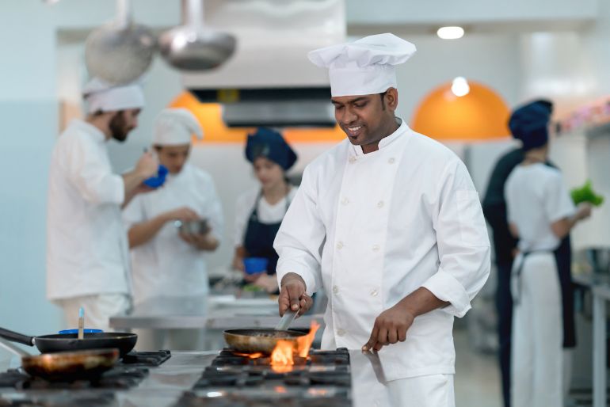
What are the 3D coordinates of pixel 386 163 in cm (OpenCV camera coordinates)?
(20, -10, 219)

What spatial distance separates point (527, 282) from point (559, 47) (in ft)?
8.58

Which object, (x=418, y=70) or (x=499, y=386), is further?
(x=418, y=70)

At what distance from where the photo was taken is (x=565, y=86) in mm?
6348

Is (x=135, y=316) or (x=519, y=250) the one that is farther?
(x=519, y=250)

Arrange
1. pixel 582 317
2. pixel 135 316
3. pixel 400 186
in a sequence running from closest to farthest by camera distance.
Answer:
pixel 400 186, pixel 135 316, pixel 582 317

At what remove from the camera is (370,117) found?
84.3 inches

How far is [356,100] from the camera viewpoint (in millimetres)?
2133

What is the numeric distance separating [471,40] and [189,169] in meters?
5.54

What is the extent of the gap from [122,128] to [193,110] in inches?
243

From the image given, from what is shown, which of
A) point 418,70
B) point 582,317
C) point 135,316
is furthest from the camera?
point 418,70

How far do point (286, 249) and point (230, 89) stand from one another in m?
2.74

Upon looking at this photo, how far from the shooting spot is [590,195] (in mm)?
4871

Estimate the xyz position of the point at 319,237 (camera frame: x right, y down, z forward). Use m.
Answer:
(0.04, 0.09, 2.29)

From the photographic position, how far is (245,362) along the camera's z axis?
1737 mm

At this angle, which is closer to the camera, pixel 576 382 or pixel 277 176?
pixel 277 176

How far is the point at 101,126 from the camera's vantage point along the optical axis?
3580 millimetres

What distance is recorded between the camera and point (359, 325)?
2.15 metres

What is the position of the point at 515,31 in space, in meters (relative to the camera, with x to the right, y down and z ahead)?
(1.24, -1.01, 5.34)

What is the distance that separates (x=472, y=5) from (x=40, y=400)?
13.4 feet

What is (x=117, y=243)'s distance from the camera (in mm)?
3500

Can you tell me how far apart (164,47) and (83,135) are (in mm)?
896

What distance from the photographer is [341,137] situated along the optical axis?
9688mm
